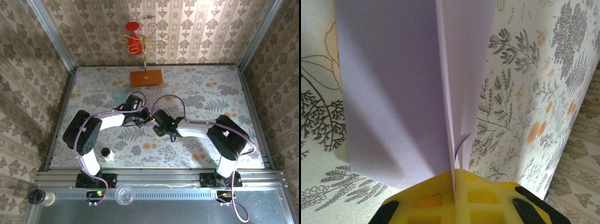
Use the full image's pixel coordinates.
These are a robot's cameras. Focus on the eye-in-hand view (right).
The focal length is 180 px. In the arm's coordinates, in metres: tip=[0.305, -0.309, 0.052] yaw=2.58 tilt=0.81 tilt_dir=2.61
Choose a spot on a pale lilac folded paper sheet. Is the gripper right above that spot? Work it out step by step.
Pale lilac folded paper sheet: pixel (394, 93)
Spot straight below the gripper: (417, 152)
Offset right in the image ≈ -0.009 m
Offset up in the image ≈ 0.042 m
Image right, in the arm's axes = (cos(yaw), sin(yaw)) = (cos(2.58), sin(2.58)) = (-0.846, 0.533)
Image up, in the arm's axes = (-sin(yaw), cos(yaw)) = (-0.533, -0.846)
Move = offset right × image right + offset up × image up = -0.009 × (-0.846, 0.533) + 0.042 × (-0.533, -0.846) = (-0.015, -0.040) m
Goal = tip + move = (0.305, -0.309) + (-0.015, -0.040) = (0.290, -0.349) m
Length of the move = √((-0.015)² + (-0.040)²) = 0.043 m
Lined up (within 0.02 m)? 0.043 ≥ 0.02, so no
